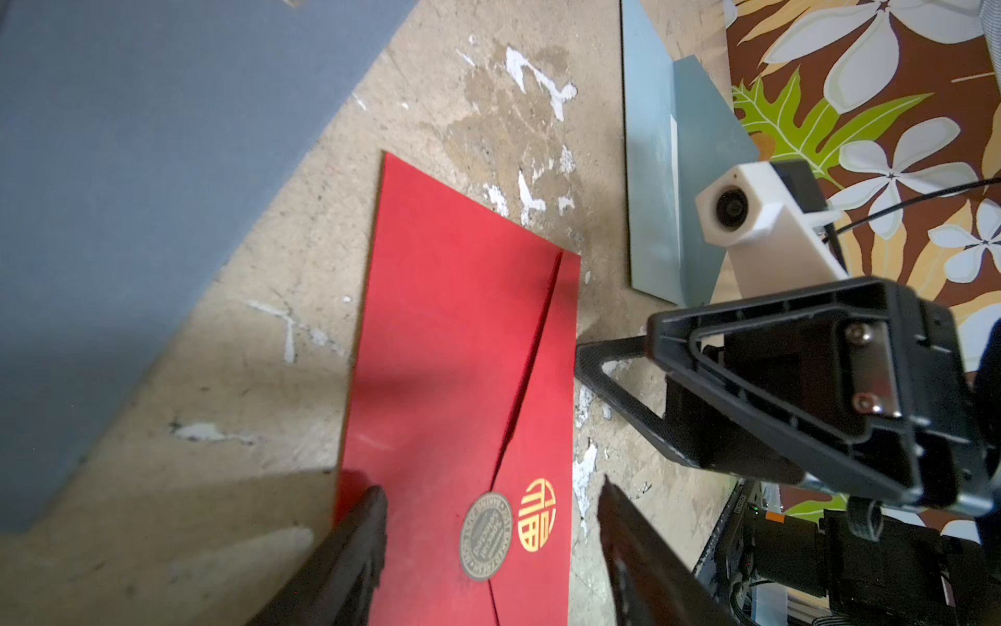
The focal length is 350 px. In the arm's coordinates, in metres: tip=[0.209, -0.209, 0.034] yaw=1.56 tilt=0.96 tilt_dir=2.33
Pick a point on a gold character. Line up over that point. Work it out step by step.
Gold character: at (536, 515)
Where the gripper would land: (442, 484)
Offset right in the image ≈ 0.047 m
Offset up in the image ≈ -0.022 m
Image right, in the arm's axes = (cos(yaw), sin(yaw)) = (cos(1.56), sin(1.56)) = (0.011, 1.000)
Image up, in the arm's axes = (-sin(yaw), cos(yaw)) = (-1.000, 0.011)
Move = offset right * image right + offset up * image up = 0.047 * (0.011, 1.000) + (-0.022) * (-1.000, 0.011) = (0.023, 0.047) m
New position = tip + move = (0.209, -0.209) + (0.023, 0.047) = (0.232, -0.162) m
Length of the move = sqrt(0.023^2 + 0.047^2) = 0.052 m
Lined up before moving (within 0.02 m)? 0.052 >= 0.02, so no
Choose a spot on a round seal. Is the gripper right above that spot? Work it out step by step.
Round seal: at (485, 536)
Where the gripper would land: (442, 484)
Offset right in the image ≈ 0.019 m
Offset up in the image ≈ -0.021 m
Image right, in the arm's axes = (cos(yaw), sin(yaw)) = (cos(1.56), sin(1.56)) = (0.011, 1.000)
Image up, in the arm's axes = (-sin(yaw), cos(yaw)) = (-1.000, 0.011)
Move = offset right * image right + offset up * image up = 0.019 * (0.011, 1.000) + (-0.021) * (-1.000, 0.011) = (0.021, 0.019) m
New position = tip + move = (0.209, -0.209) + (0.021, 0.019) = (0.230, -0.190) m
Length of the move = sqrt(0.021^2 + 0.019^2) = 0.028 m
Lined up (within 0.02 m)? 0.028 >= 0.02, so no
